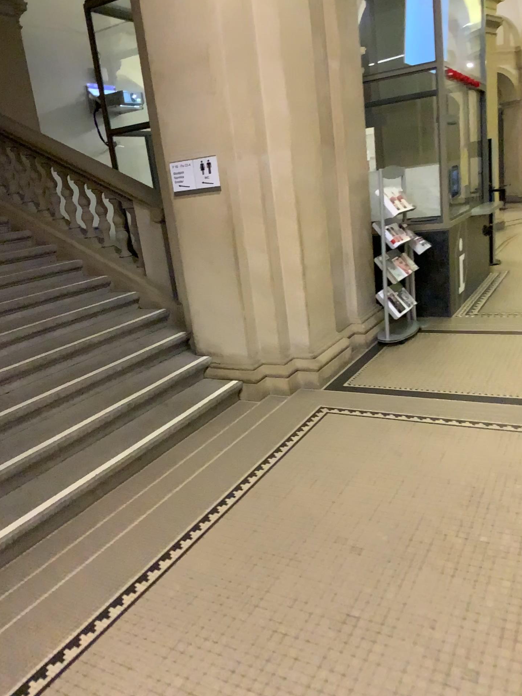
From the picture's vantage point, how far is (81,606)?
2.37 meters

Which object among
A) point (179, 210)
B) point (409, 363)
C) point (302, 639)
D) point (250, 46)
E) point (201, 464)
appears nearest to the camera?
point (302, 639)

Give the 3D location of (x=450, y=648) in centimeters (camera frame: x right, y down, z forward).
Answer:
(64, 101, 197)

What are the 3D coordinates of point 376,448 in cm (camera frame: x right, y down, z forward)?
(68, 59, 344)

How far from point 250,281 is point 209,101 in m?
1.31

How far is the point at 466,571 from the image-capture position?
2326 millimetres

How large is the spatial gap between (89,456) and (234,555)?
4.06 feet

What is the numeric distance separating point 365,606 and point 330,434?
156 centimetres

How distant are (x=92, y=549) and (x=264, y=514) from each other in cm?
84

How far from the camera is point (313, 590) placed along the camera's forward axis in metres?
2.32

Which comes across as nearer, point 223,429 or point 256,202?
point 223,429

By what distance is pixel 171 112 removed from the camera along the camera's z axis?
13.5 ft

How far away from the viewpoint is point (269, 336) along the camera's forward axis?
4.54 m

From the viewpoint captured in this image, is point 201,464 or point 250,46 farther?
point 250,46

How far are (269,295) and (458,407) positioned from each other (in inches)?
63.7

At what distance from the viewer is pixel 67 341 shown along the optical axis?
4.39m

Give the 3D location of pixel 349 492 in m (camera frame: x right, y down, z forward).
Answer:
(0.45, 0.74, 3.00)

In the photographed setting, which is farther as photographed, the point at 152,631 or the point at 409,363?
the point at 409,363

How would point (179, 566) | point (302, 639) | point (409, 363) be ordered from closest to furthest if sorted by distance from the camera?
point (302, 639) < point (179, 566) < point (409, 363)

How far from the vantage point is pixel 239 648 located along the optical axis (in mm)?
2074

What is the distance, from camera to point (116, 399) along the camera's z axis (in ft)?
13.0

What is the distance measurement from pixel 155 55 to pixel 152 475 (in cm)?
289

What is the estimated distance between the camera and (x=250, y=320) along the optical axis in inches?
175
